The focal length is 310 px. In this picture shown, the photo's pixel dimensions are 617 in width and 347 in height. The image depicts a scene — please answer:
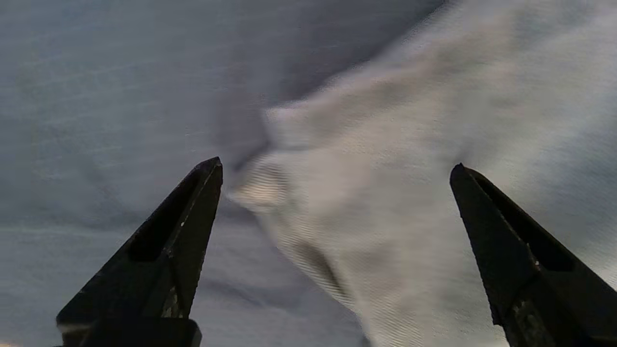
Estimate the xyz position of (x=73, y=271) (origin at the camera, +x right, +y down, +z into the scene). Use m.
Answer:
(-0.135, 0.055, 0.175)

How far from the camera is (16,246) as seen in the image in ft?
0.54

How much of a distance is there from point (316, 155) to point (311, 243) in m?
0.04

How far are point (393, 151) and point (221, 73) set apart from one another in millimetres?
74

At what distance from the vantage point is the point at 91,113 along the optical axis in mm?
127

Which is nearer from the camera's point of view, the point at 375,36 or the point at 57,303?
the point at 375,36

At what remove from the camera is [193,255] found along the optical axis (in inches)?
3.36

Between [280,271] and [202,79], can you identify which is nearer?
[202,79]

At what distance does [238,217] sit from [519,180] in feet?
0.41

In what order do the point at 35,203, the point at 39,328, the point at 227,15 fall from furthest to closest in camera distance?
the point at 39,328 → the point at 35,203 → the point at 227,15

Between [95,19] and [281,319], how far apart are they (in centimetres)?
17.3

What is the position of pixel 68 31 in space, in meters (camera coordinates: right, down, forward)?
(-0.088, -0.052, 0.113)

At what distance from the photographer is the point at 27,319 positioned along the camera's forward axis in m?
0.20

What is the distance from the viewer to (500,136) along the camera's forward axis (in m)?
0.12

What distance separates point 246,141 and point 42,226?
0.12 m

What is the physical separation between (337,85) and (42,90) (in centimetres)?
11.8

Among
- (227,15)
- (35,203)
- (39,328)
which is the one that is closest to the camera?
(227,15)

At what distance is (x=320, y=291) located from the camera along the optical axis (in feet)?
0.57

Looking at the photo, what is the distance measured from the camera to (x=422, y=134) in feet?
0.41

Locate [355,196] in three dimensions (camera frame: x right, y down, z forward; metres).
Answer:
(0.019, 0.009, 0.128)

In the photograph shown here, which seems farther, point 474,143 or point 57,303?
point 57,303

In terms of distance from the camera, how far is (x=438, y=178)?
130 mm

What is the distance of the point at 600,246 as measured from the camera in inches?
5.31
